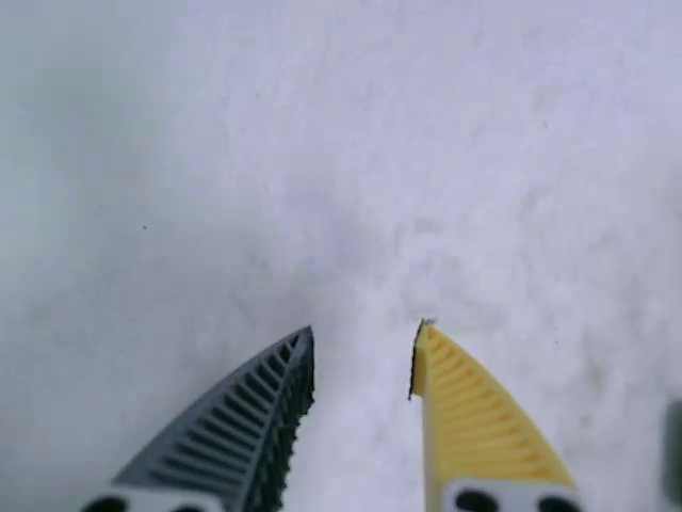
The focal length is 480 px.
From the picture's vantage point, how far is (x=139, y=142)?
175 mm

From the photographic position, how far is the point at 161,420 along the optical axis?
16.4cm

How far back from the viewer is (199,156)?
172mm

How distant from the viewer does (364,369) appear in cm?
16.2

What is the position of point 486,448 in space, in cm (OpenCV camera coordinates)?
(2.8, 3.5, 8.6)

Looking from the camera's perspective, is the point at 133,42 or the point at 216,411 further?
the point at 133,42

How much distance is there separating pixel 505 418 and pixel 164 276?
121mm

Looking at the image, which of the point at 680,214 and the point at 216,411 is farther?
the point at 680,214

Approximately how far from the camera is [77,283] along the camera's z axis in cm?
17.1

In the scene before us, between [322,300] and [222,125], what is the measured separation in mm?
72

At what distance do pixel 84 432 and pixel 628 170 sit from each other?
0.204 m

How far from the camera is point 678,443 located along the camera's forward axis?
0.156 metres

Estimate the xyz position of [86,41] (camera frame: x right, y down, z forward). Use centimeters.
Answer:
(-9.0, -7.8, 18.1)

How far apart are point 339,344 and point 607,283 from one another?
0.091 meters

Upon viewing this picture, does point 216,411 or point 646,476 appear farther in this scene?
point 646,476

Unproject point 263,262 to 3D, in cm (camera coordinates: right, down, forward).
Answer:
(-2.3, 0.5, 16.7)

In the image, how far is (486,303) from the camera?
16.3 cm

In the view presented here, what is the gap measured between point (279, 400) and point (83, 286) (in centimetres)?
10.3

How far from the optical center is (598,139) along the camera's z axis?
0.165m

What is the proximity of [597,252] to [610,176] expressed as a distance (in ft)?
0.085

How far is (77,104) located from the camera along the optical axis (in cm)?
17.8
